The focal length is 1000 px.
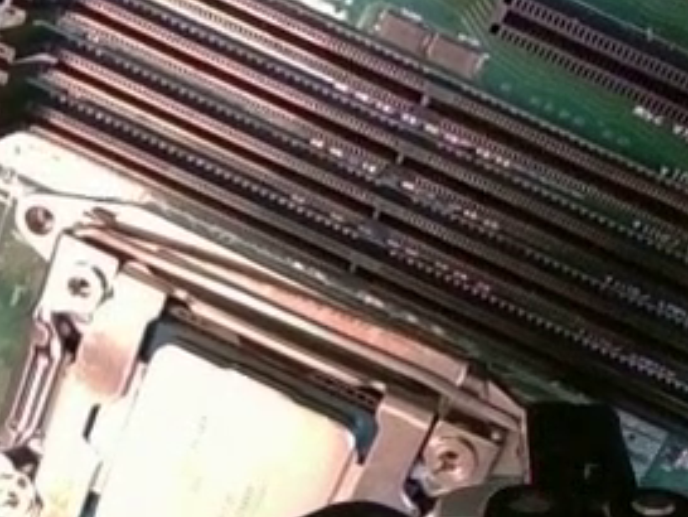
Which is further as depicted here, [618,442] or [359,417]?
[359,417]

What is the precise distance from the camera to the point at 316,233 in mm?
166

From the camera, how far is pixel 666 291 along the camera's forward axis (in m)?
0.153

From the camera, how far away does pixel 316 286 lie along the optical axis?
0.563 feet

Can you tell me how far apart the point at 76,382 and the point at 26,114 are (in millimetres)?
48

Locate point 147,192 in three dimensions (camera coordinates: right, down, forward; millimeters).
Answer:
(-33, -11, 175)

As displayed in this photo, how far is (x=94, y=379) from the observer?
0.182m

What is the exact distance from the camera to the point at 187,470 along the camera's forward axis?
0.599 feet

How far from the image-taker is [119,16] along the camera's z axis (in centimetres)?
16.1

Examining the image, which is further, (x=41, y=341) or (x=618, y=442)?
(x=41, y=341)

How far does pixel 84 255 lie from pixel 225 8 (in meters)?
0.051

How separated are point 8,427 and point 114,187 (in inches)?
1.96

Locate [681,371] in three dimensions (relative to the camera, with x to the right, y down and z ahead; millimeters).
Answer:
(55, 19, 157)

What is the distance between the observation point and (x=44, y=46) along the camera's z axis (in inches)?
6.48

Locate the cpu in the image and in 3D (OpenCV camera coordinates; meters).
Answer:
[210,457], at (-0.023, 0.034, 0.181)

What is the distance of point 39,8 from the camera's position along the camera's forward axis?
162 millimetres

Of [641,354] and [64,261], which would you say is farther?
[64,261]
